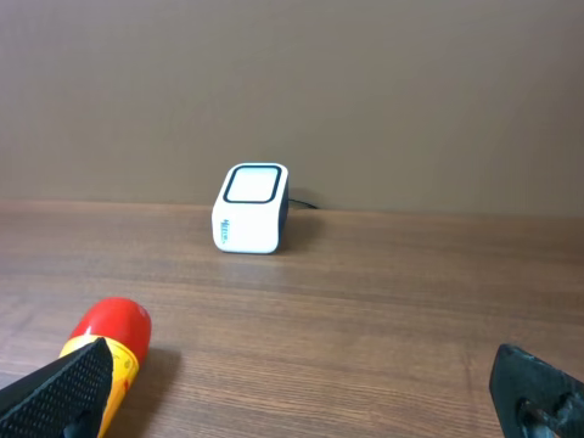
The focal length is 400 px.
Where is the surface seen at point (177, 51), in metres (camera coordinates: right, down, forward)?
(-0.171, -0.249, 0.589)

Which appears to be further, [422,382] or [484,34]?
[484,34]

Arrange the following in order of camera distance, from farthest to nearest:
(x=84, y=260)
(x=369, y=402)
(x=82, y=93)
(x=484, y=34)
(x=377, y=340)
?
1. (x=82, y=93)
2. (x=84, y=260)
3. (x=484, y=34)
4. (x=377, y=340)
5. (x=369, y=402)

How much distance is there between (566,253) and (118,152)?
693 mm

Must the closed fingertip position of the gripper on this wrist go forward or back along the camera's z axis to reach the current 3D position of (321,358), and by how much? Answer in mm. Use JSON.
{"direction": "forward", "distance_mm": 254}

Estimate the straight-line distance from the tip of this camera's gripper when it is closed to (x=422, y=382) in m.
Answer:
0.27

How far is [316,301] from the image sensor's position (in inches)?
16.71

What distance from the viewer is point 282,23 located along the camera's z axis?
1.775 ft

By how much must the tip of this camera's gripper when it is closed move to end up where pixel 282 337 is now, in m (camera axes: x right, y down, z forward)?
(-0.011, 0.078, 0.281)

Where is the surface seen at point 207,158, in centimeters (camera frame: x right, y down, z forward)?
(-13.9, -9.9, 65.6)

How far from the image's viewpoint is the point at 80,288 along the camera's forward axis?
47.6cm

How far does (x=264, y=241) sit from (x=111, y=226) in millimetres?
280

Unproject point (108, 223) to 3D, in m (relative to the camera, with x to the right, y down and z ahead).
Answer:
(-0.296, 0.007, 0.645)

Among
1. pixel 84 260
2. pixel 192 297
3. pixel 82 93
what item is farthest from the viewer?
pixel 82 93

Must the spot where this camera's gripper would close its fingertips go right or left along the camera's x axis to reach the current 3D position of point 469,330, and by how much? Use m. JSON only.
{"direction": "right", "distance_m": 0.166}

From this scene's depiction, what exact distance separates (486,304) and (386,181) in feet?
0.85

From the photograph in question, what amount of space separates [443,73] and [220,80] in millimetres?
319

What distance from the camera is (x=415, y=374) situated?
0.33m

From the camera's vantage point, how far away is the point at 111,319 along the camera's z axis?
0.32 metres

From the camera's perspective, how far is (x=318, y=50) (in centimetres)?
54.6

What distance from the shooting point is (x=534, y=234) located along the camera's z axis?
0.53 m

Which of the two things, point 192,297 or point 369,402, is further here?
point 192,297

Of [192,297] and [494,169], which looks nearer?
[192,297]

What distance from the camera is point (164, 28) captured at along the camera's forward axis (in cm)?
57.8

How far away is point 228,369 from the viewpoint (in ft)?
1.13

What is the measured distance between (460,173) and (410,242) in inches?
5.58

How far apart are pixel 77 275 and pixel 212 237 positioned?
0.18 m
